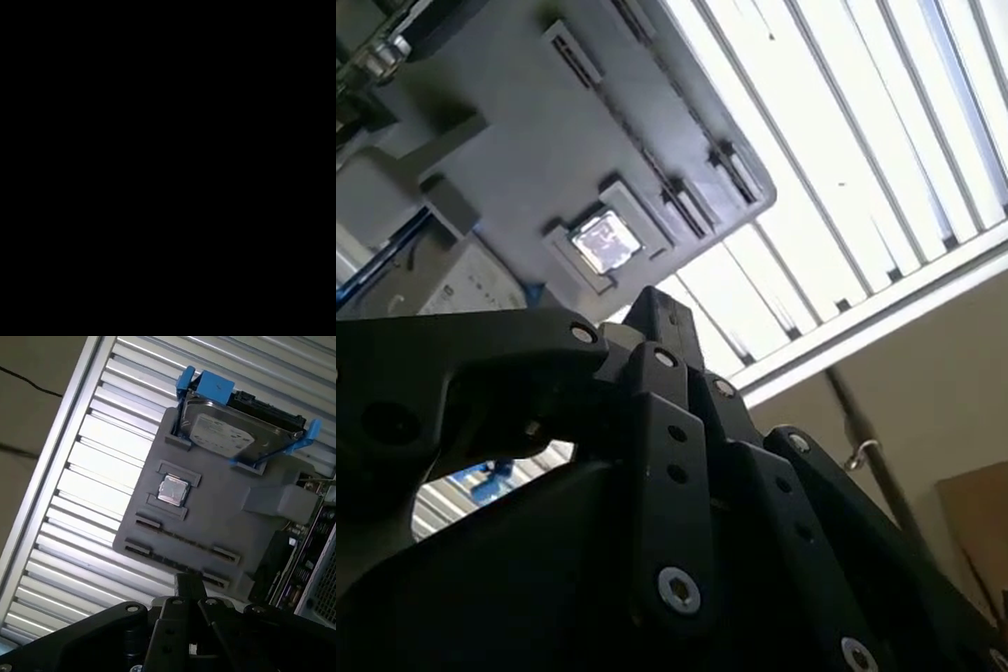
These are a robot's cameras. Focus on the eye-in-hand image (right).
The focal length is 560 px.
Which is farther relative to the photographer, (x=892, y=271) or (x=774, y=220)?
(x=892, y=271)

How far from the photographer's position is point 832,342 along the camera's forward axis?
417 millimetres

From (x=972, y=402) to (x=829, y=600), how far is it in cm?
148.5

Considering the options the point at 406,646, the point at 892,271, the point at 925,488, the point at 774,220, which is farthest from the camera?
the point at 925,488

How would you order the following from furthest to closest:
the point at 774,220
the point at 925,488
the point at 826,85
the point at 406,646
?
1. the point at 925,488
2. the point at 774,220
3. the point at 826,85
4. the point at 406,646

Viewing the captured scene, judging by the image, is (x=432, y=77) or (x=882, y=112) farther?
(x=882, y=112)

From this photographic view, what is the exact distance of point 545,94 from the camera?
311mm

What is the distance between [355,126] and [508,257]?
11.5cm

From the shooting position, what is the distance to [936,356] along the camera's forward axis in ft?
4.228

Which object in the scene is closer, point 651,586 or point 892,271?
point 651,586

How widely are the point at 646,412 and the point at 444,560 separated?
4.1cm

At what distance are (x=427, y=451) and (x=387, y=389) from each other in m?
0.012

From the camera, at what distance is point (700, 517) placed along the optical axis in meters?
0.076

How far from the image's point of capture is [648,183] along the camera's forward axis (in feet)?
1.113

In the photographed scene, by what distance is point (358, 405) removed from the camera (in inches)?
2.68

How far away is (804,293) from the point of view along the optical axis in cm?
39.5

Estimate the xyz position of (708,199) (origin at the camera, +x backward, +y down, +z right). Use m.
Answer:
(-0.345, -0.085, 0.022)

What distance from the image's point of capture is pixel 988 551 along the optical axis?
1.365 meters

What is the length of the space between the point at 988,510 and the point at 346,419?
1651 millimetres

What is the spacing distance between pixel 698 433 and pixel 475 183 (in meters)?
0.292

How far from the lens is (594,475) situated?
8.4cm

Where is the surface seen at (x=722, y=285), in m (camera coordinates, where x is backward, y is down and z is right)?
(-0.389, -0.036, 0.034)

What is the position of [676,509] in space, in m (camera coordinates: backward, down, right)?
(-0.075, 0.023, 0.001)
